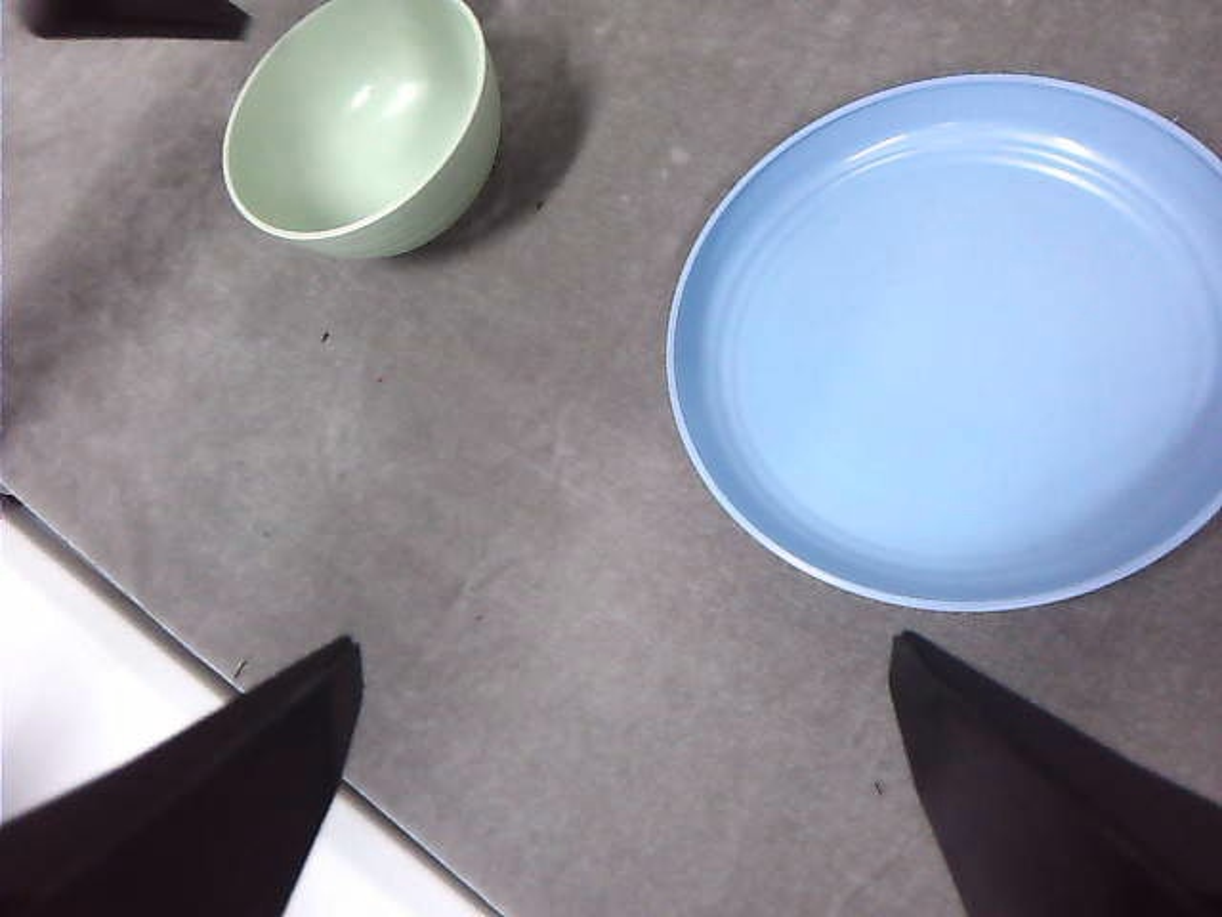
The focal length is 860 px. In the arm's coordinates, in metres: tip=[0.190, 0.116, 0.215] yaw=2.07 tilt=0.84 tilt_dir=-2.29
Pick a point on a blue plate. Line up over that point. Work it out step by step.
Blue plate: at (944, 363)
Going straight down, the gripper lands at: (830, 755)
Error right in the picture ≈ 0.053 m
Error up in the picture ≈ 0.133 m
Picture right, in the arm's axes = (cos(yaw), sin(yaw)) = (cos(2.07), sin(2.07)) = (-0.479, 0.878)
Picture up, in the arm's axes = (-sin(yaw), cos(yaw)) = (-0.878, -0.479)
Move = error right × picture right + error up × picture up = 0.053 × (-0.479, 0.878) + 0.133 × (-0.878, -0.479) = (-0.142, -0.017) m
Target = tip + move = (0.190, 0.116) + (-0.142, -0.017) = (0.048, 0.099) m
Distance to move = √((-0.142)² + (-0.017)²) = 0.143 m
Lined up before the move (within 0.02 m)? 0.143 ≥ 0.02, so no
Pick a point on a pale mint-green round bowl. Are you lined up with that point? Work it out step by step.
Pale mint-green round bowl: at (363, 132)
Going straight down, the gripper lands at: (830, 755)
Error right in the picture ≈ -0.205 m
Error up in the picture ≈ 0.301 m
Picture right, in the arm's axes = (cos(yaw), sin(yaw)) = (cos(2.07), sin(2.07)) = (-0.479, 0.878)
Picture up, in the arm's axes = (-sin(yaw), cos(yaw)) = (-0.878, -0.479)
Move = error right × picture right + error up × picture up = -0.205 × (-0.479, 0.878) + 0.301 × (-0.878, -0.479) = (-0.166, -0.324) m
Target = tip + move = (0.190, 0.116) + (-0.166, -0.324) = (0.024, -0.208) m
Distance to move = √((-0.166)² + (-0.324)²) = 0.364 m
Lined up (within 0.02 m)? 0.364 ≥ 0.02, so no
